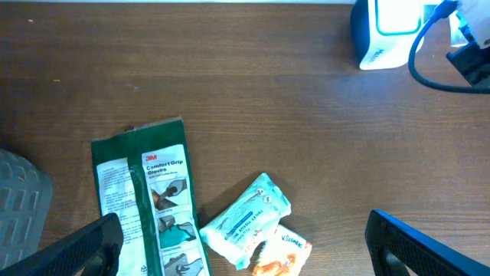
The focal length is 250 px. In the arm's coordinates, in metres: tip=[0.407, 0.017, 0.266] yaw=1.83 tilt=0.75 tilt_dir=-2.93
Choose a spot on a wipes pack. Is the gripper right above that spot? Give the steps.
Wipes pack: pixel (243, 226)
Going straight down, the gripper lands at: (236, 216)
Offset right in the picture ~ 0.010 m
Offset up in the picture ~ -0.013 m
Picture right, in the arm's axes = (cos(yaw), sin(yaw)) = (cos(1.83), sin(1.83)) = (-0.256, 0.967)
Picture up, in the arm's axes = (-sin(yaw), cos(yaw)) = (-0.967, -0.256)
Move = offset right * picture right + offset up * picture up = 0.010 * (-0.256, 0.967) + (-0.013) * (-0.967, -0.256) = (0.010, 0.013) m
Goal = tip + move = (0.407, 0.017) + (0.010, 0.013) = (0.417, 0.030) m
Length of the move = sqrt(0.010**2 + 0.013**2) = 0.016 m
Lined up (within 0.02 m)? 0.016 < 0.02, so yes
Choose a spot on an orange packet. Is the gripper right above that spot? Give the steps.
Orange packet: pixel (285, 254)
Going straight down, the gripper lands at: (236, 216)
Offset right in the picture ~ 0.065 m
Offset up in the picture ~ -0.047 m
Picture right, in the arm's axes = (cos(yaw), sin(yaw)) = (cos(1.83), sin(1.83)) = (-0.256, 0.967)
Picture up, in the arm's axes = (-sin(yaw), cos(yaw)) = (-0.967, -0.256)
Move = offset right * picture right + offset up * picture up = 0.065 * (-0.256, 0.967) + (-0.047) * (-0.967, -0.256) = (0.029, 0.075) m
Goal = tip + move = (0.407, 0.017) + (0.029, 0.075) = (0.436, 0.092) m
Length of the move = sqrt(0.029**2 + 0.075**2) = 0.080 m
Lined up (within 0.02 m)? 0.080 >= 0.02, so no
